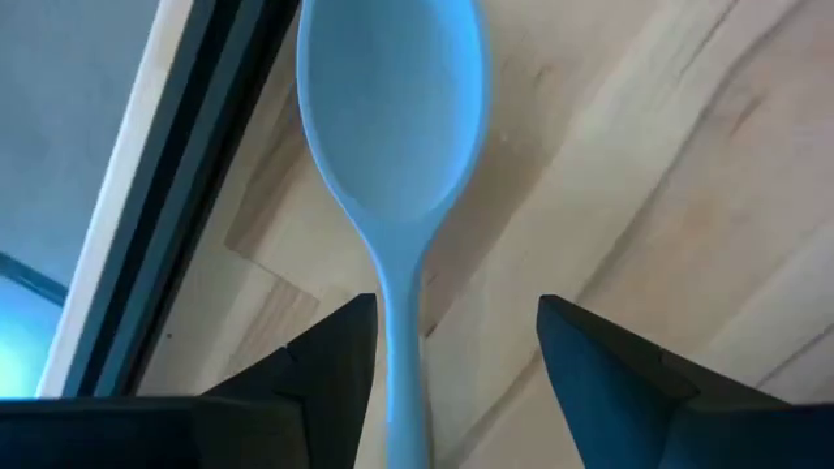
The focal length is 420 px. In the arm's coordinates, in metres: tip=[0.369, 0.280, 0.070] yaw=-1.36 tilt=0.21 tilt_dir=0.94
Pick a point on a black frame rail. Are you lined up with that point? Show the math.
Black frame rail: at (196, 170)
Spot straight below the gripper: (466, 265)
Error right in the picture: about -0.091 m
Error up in the picture: about 0.036 m
Picture right, in the arm's axes = (cos(yaw), sin(yaw)) = (cos(-1.36), sin(-1.36)) = (0.209, -0.978)
Picture up, in the arm's axes = (-sin(yaw), cos(yaw)) = (0.978, 0.209)
Move = error right * picture right + error up * picture up = -0.091 * (0.209, -0.978) + 0.036 * (0.978, 0.209) = (0.016, 0.097) m
Target = tip + move = (0.369, 0.280) + (0.016, 0.097) = (0.385, 0.377) m
Distance to move = sqrt(0.016^2 + 0.097^2) = 0.098 m
Lined up (within 0.02 m)? 0.098 >= 0.02, so no
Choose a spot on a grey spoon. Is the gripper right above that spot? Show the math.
Grey spoon: at (390, 117)
Spot straight below the gripper: (466, 265)
Error right in the picture: about -0.023 m
Error up in the picture: about 0.051 m
Picture right, in the arm's axes = (cos(yaw), sin(yaw)) = (cos(-1.36), sin(-1.36)) = (0.209, -0.978)
Picture up, in the arm's axes = (-sin(yaw), cos(yaw)) = (0.978, 0.209)
Move = error right * picture right + error up * picture up = -0.023 * (0.209, -0.978) + 0.051 * (0.978, 0.209) = (0.045, 0.033) m
Target = tip + move = (0.369, 0.280) + (0.045, 0.033) = (0.414, 0.313) m
Distance to move = sqrt(0.045^2 + 0.033^2) = 0.056 m
Lined up (within 0.02 m)? 0.056 >= 0.02, so no
